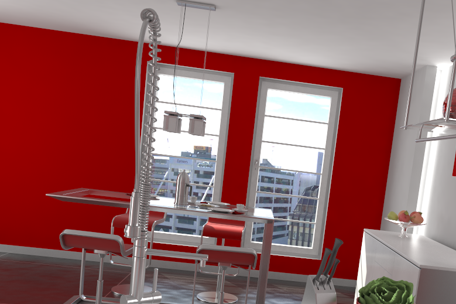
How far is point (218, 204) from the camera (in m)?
4.595
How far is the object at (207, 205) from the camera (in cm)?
430.8
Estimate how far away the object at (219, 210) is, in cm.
409.5
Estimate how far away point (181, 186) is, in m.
4.229
